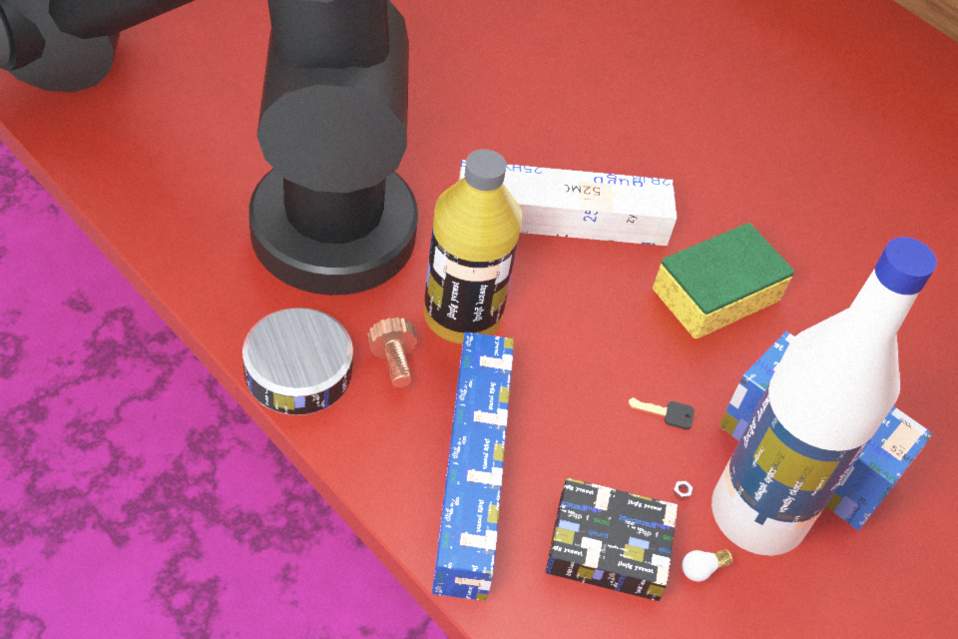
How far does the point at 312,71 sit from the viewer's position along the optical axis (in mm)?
857

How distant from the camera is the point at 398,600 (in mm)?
1621

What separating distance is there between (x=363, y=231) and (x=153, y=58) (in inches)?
12.94

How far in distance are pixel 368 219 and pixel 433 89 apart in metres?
0.240

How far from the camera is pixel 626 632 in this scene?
33.81 inches

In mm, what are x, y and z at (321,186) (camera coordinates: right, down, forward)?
(-121, -102, 927)

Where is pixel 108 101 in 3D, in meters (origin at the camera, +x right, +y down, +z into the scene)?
(-0.347, -0.204, 1.130)

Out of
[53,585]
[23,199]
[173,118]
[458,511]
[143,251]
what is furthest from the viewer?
[23,199]

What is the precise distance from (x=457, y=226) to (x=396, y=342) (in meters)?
0.117

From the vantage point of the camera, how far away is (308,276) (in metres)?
0.995

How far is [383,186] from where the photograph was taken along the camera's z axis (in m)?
1.003

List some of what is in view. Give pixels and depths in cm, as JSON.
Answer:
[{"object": "can", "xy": [297, 360], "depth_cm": 92.9}, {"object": "nut", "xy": [685, 487], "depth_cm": 93.5}]

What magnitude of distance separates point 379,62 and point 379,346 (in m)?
0.226

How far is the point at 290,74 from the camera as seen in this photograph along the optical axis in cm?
86.3

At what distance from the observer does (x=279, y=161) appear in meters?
0.905

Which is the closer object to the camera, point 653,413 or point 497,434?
point 497,434

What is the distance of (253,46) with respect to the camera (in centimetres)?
119.9

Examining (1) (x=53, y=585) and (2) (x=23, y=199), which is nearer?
(1) (x=53, y=585)
